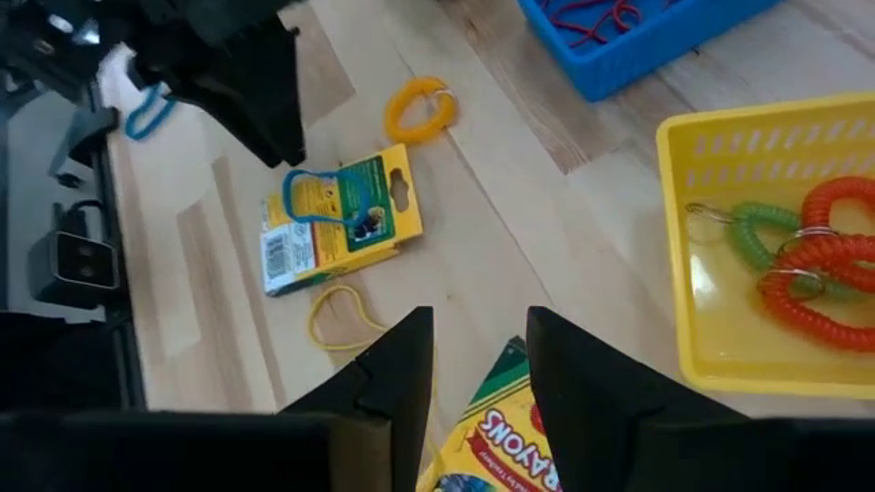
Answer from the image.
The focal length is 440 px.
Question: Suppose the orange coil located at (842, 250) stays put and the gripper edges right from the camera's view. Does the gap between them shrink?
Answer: yes

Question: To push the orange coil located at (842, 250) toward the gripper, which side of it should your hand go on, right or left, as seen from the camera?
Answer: right

